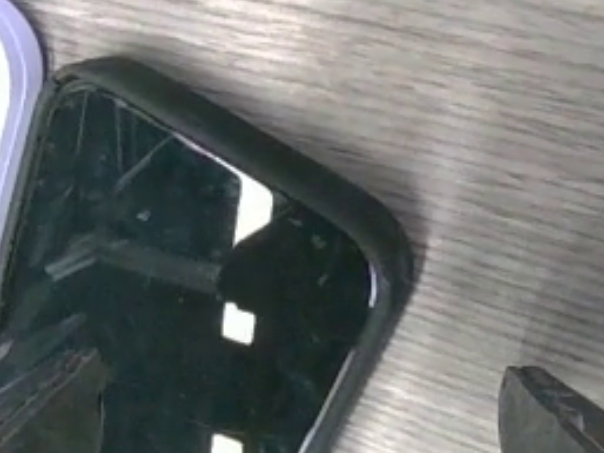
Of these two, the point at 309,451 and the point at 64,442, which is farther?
the point at 309,451

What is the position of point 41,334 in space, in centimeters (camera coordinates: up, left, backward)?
(-2.2, 5.2, -18.5)

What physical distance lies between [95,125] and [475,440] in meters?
0.087

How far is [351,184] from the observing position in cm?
15.4

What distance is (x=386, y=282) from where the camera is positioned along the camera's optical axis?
0.486ft

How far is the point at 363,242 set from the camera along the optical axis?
0.148 metres

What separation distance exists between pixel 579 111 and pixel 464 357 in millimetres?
46

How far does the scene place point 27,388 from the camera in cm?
12.6

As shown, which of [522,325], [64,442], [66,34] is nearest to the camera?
[64,442]

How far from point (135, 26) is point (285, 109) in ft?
0.106

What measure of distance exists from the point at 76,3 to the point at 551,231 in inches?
3.71

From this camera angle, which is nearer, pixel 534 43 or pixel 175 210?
pixel 534 43

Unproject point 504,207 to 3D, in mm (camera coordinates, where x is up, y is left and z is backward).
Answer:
(3, -32, -145)

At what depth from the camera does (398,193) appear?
0.502 feet

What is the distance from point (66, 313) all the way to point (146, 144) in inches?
1.66

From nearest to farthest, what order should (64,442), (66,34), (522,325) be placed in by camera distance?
(64,442) → (522,325) → (66,34)

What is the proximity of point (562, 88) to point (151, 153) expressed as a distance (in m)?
0.069

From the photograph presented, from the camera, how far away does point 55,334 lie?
18.3cm

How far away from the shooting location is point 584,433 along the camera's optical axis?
0.108 metres

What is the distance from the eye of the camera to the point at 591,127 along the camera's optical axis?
136 millimetres

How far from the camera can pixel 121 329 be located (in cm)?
17.5

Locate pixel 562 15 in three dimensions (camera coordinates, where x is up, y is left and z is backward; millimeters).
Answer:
(30, -37, -133)

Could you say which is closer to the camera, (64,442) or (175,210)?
(64,442)
